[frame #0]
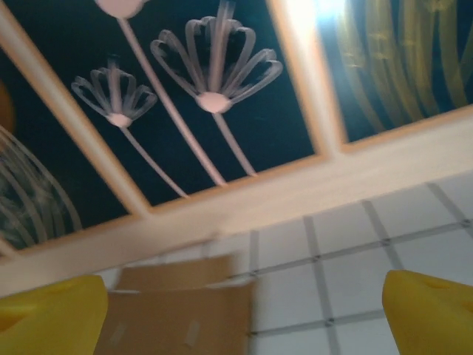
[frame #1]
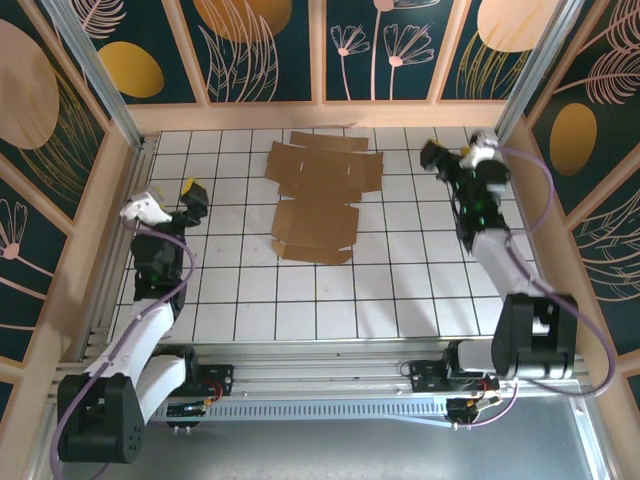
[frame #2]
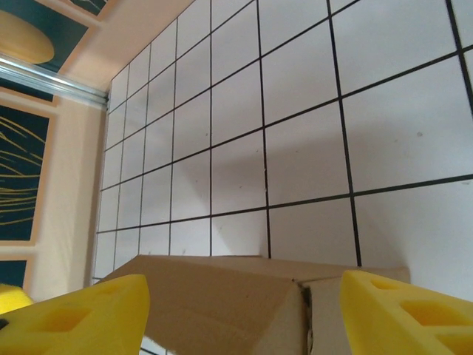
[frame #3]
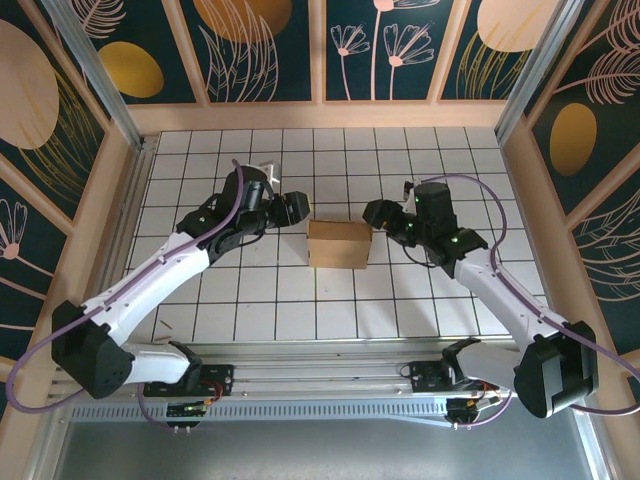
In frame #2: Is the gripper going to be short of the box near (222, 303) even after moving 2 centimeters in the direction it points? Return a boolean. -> true
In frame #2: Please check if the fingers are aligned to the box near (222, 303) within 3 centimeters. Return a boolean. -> false
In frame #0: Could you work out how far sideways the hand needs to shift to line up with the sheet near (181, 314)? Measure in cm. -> 8.8 centimeters to the left
